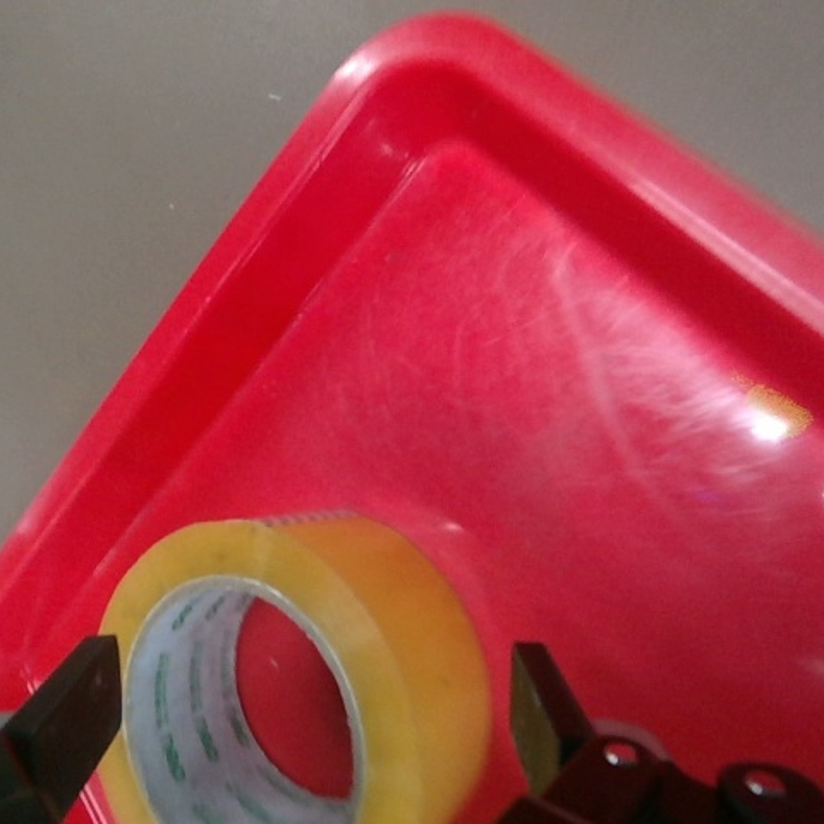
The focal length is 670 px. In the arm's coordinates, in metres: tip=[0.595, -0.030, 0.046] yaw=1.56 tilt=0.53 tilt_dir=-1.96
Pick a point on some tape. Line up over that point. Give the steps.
Tape: pixel (392, 634)
Going straight down, the gripper lands at: (328, 653)
Gap right in the picture ~ 0.013 m
Gap up in the picture ~ 0.003 m
Picture right, in the arm's axes = (cos(yaw), sin(yaw)) = (cos(1.56), sin(1.56)) = (0.011, 1.000)
Picture up, in the arm's axes = (-sin(yaw), cos(yaw)) = (-1.000, 0.011)
Move = gap right * picture right + gap up * picture up = 0.013 * (0.011, 1.000) + 0.003 * (-1.000, 0.011) = (-0.003, 0.013) m
Target = tip + move = (0.595, -0.030) + (-0.003, 0.013) = (0.592, -0.017) m
Length of the move = sqrt((-0.003)**2 + 0.013**2) = 0.013 m
Lined up before moving (within 0.02 m)? 0.013 < 0.02, so yes
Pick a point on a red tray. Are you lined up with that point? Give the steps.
Red tray: pixel (488, 321)
Going straight down, the gripper lands at: (328, 653)
Gap right in the picture ~ 0.028 m
Gap up in the picture ~ 0.089 m
Picture right, in the arm's axes = (cos(yaw), sin(yaw)) = (cos(1.56), sin(1.56)) = (0.011, 1.000)
Picture up, in the arm's axes = (-sin(yaw), cos(yaw)) = (-1.000, 0.011)
Move = gap right * picture right + gap up * picture up = 0.028 * (0.011, 1.000) + 0.089 * (-1.000, 0.011) = (-0.089, 0.029) m
Target = tip + move = (0.595, -0.030) + (-0.089, 0.029) = (0.506, -0.001) m
Length of the move = sqrt((-0.089)**2 + 0.029**2) = 0.094 m
Lined up (within 0.02 m)? 0.094 >= 0.02, so no
